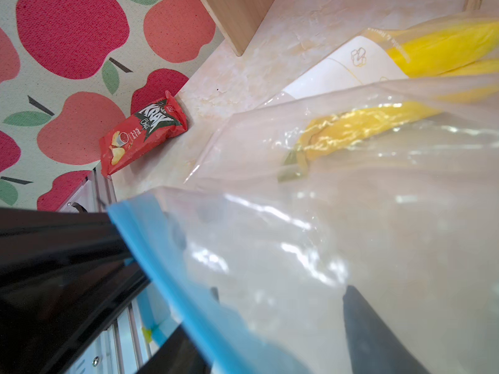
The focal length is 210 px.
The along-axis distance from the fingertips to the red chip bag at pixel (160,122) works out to 36 centimeters.
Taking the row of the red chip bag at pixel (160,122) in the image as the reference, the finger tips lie below it.
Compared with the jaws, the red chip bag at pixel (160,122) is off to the left.
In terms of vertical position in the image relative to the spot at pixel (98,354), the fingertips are further up.
